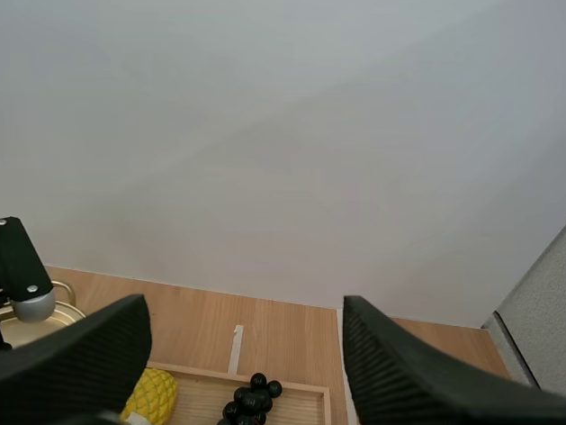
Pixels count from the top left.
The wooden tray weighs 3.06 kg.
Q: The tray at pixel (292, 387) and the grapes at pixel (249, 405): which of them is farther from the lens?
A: The tray
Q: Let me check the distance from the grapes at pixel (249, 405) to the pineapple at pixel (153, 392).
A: 10.6 centimetres
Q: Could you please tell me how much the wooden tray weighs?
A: 3.06 kg
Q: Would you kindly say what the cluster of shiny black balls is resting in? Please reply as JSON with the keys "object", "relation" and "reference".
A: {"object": "cluster of shiny black balls", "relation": "in", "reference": "wooden tray"}
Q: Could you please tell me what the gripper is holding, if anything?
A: Nothing that can be seen
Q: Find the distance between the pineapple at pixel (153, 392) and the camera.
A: 37.5 centimetres
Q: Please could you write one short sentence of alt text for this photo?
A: An open black gripper faces a wooden surface against a plain pale wall, with a few objects near the bottom.
